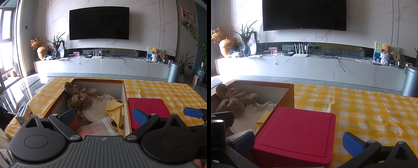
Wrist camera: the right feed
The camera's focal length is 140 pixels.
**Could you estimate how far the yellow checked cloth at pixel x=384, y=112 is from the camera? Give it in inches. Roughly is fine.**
18 inches

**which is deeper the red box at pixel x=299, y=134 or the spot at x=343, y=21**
The spot at x=343, y=21

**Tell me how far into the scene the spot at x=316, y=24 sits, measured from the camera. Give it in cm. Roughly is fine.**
174 centimetres

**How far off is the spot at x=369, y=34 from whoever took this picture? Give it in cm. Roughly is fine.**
175 centimetres

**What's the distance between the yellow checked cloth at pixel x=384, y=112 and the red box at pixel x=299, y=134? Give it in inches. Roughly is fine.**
16 inches

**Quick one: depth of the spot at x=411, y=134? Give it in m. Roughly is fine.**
0.35 metres

